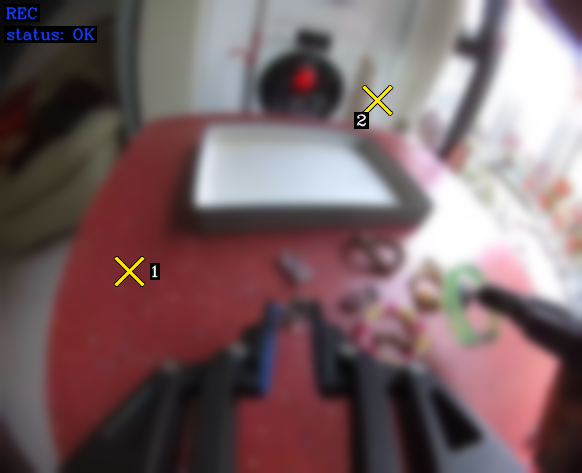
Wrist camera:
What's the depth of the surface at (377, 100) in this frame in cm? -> Approximately 125.7 centimeters.
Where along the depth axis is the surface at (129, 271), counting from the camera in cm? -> The surface at (129, 271) sits about 16.8 centimeters away.
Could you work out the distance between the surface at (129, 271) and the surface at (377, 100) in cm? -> About 170.4 centimeters.
